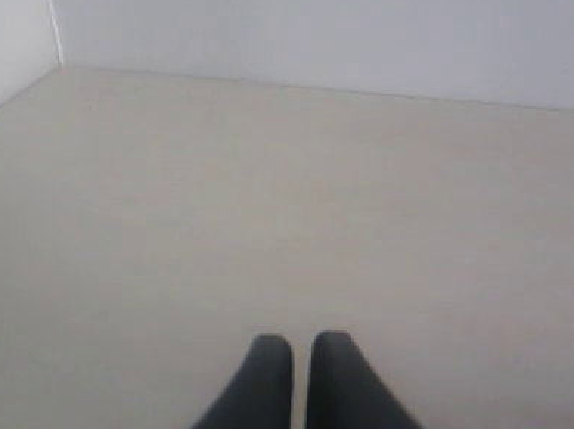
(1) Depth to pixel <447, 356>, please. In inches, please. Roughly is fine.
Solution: 15 inches
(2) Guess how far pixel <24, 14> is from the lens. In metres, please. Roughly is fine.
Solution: 0.71 metres
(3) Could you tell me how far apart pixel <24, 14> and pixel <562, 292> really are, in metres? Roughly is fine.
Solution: 0.55 metres
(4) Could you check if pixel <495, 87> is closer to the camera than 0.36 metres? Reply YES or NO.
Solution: NO
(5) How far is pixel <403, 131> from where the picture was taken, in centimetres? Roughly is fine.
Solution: 61 centimetres
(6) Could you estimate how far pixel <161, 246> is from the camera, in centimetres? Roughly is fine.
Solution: 47 centimetres
